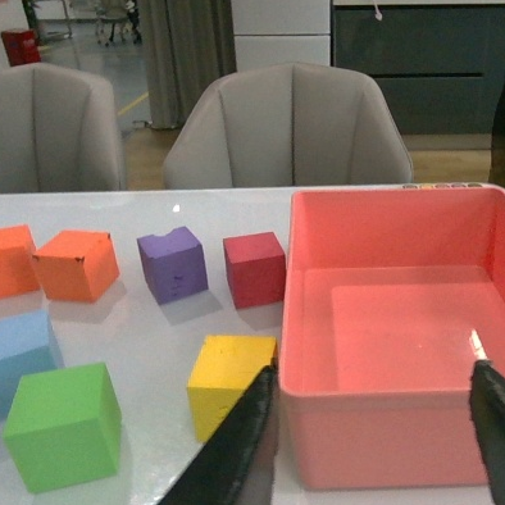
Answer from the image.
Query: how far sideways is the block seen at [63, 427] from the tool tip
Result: Left 0.180 metres
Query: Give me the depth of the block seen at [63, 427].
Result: 0.351 metres
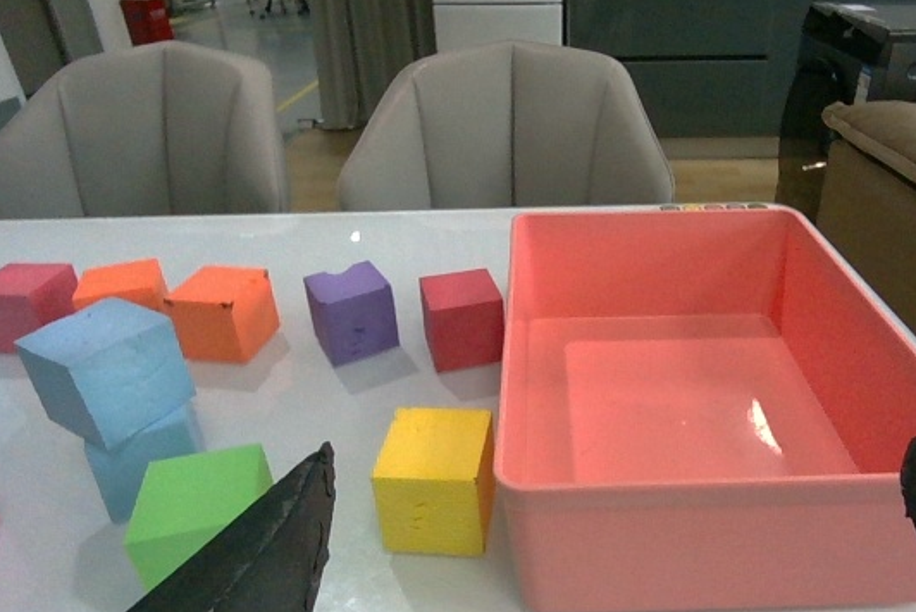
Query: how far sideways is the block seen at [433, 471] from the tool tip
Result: Left 0.065 metres
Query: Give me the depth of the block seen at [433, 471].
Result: 0.381 metres
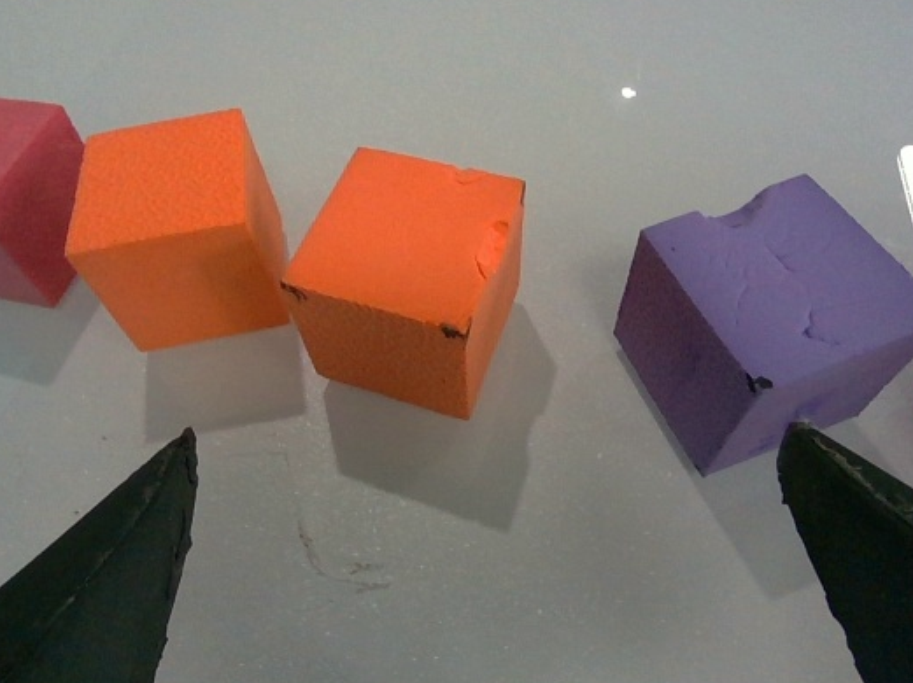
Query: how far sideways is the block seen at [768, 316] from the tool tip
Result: Right 0.092 metres
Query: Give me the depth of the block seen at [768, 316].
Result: 0.190 metres
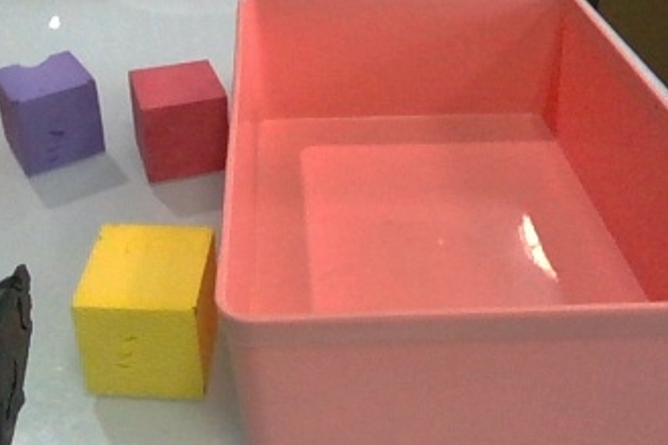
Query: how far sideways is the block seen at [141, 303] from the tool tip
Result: Left 0.068 metres
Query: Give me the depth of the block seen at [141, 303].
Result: 0.378 metres
